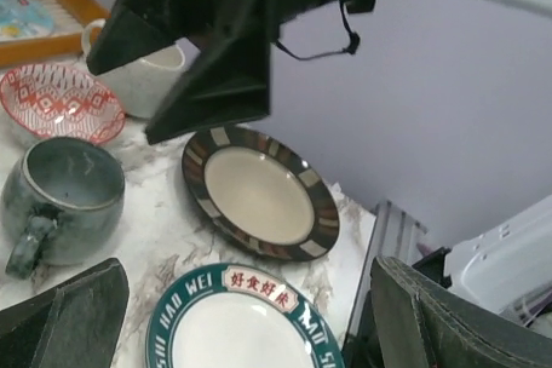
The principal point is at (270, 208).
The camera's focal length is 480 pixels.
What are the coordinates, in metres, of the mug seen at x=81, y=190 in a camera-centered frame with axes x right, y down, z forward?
(-0.162, -0.015, 0.405)
